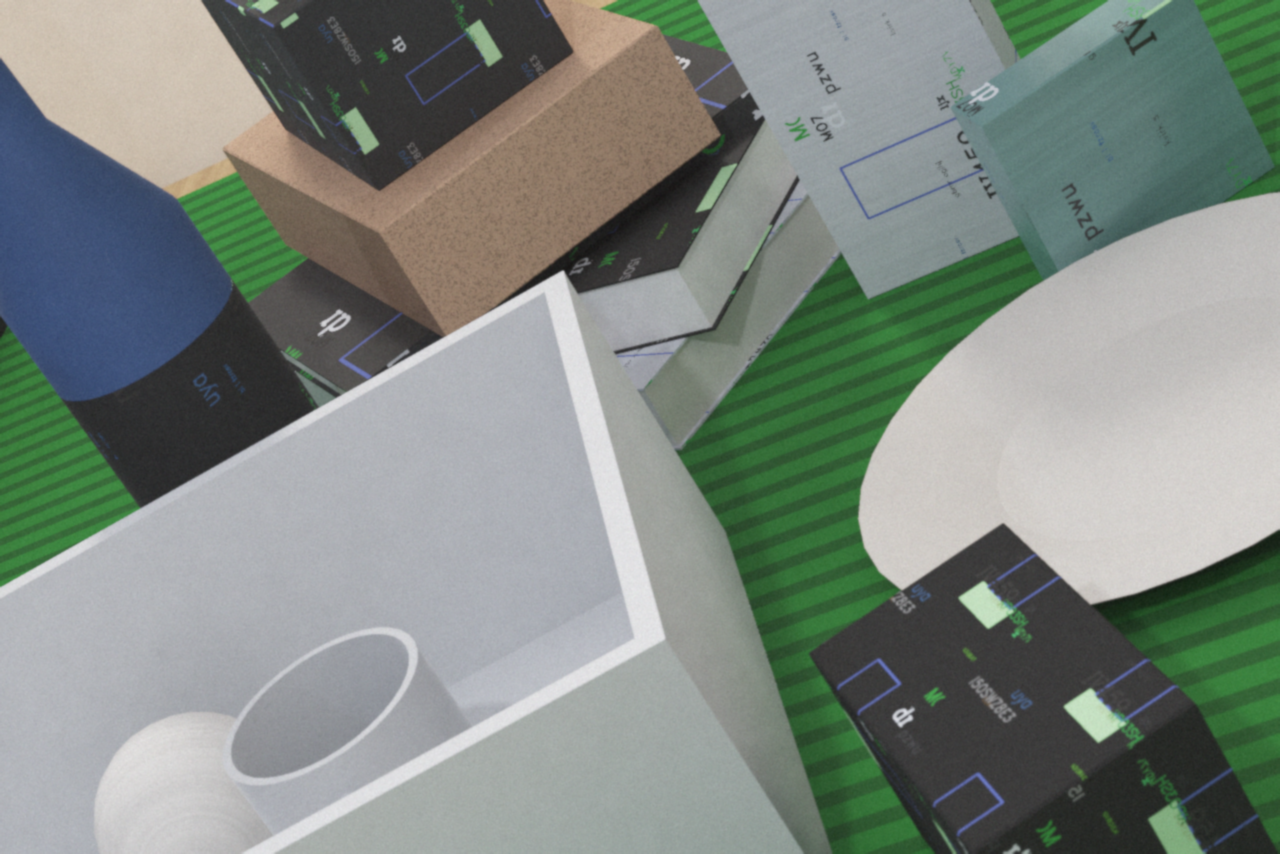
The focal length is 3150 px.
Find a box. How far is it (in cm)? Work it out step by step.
Location: (1112, 130)
Edge pixels: (993, 187), (1227, 71)
Span in the image = sqrt((1227 - 993)^2 + (187 - 71)^2) = 261 px
Actual span: about 9.3 cm
Depth = focal length * actual span / span in the image = 3150 * 9.3 / 261 = 112.2 cm
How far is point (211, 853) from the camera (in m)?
1.047
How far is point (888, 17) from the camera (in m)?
1.162
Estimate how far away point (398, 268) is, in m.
1.195
